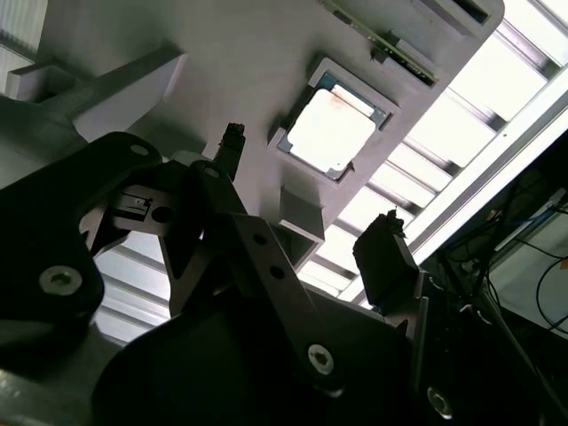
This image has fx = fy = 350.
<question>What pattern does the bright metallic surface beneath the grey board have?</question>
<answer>Parallel stripes or grooves</answer>
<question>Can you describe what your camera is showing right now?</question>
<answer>A black two-fingered gripper hangs over a grey board with raised holders, one of which holds a bright, shiny square part, above a ridged metallic surface with some cables off to the side.</answer>
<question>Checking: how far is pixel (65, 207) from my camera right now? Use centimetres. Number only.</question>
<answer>7.4</answer>
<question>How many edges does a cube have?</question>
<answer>A cube has twelve edges.</answer>
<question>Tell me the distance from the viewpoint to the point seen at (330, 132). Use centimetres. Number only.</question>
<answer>21.4</answer>
